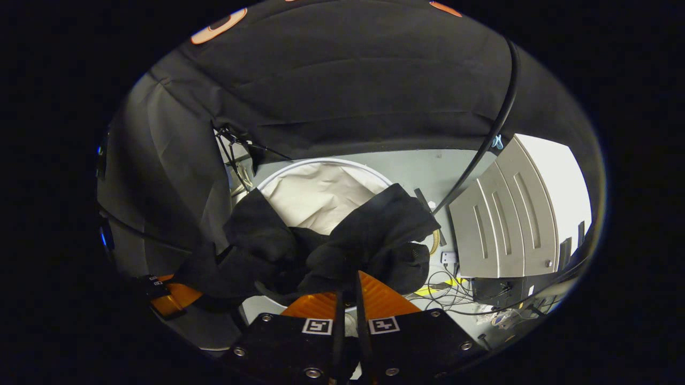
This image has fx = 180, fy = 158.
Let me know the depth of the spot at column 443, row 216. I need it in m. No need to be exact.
0.81 m
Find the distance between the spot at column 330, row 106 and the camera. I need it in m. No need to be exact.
0.71 m
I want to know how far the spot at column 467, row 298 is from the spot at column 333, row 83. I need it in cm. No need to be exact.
138 cm
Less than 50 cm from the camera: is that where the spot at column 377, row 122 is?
No
